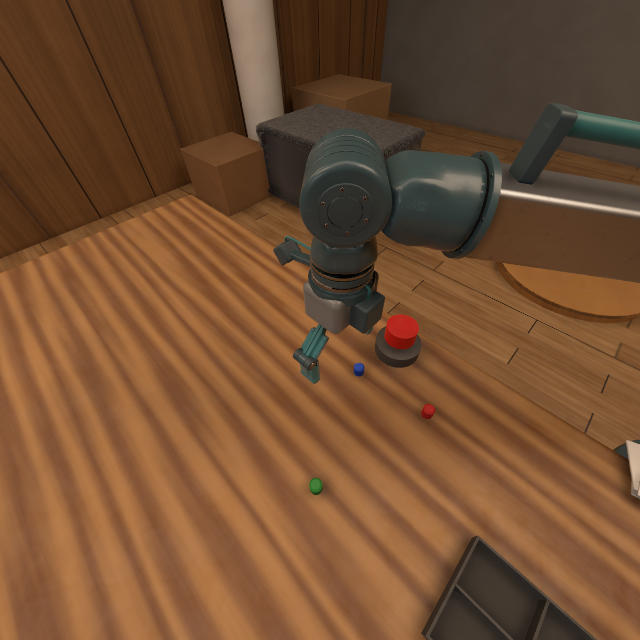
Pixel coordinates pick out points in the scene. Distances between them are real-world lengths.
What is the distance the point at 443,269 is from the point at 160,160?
8.215ft

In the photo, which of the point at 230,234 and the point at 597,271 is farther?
the point at 230,234

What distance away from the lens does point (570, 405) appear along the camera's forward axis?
135.4 cm

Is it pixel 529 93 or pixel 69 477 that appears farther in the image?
pixel 529 93

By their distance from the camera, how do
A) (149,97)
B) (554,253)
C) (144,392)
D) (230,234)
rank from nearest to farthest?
(554,253) → (144,392) → (230,234) → (149,97)

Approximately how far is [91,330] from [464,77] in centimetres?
436.2

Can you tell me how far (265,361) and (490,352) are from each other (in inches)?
53.10

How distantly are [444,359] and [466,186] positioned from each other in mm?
460

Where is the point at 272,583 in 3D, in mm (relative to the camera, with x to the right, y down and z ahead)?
(-62, 344, 399)

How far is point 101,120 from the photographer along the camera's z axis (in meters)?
2.222

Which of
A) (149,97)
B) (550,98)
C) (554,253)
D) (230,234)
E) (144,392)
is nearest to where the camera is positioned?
(554,253)

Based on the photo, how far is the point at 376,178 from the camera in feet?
0.674

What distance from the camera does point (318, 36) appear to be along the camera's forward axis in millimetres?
3091

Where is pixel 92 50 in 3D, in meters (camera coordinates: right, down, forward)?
(-1.500, -1.777, 2.011)

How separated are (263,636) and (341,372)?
0.381 m

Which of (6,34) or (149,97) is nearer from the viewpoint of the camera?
(6,34)

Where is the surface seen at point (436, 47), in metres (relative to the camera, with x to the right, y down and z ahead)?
(1.299, -3.039, 3.402)

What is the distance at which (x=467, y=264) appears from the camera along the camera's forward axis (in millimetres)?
2008

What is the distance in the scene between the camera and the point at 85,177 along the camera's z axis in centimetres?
232.3

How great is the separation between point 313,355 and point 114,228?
965 mm

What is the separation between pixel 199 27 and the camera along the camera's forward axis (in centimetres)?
235.7

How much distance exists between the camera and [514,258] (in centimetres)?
25.3

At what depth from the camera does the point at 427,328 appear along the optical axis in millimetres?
1665
